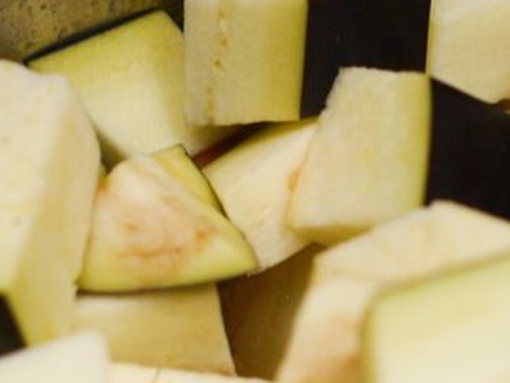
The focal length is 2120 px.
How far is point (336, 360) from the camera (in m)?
0.20
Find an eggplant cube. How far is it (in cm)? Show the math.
Pixel: (7, 197)
Edge pixels: (20, 66), (24, 335)
Size in pixels = √((24 - 20)² + (335 - 66)²) = 269 px
Physical size ≈ 2.7 cm
Depth = focal length · physical size / size in pixels = 2120 · 2.7 / 269 = 21.3 cm
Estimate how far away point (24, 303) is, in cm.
20.8
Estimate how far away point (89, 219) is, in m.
0.23
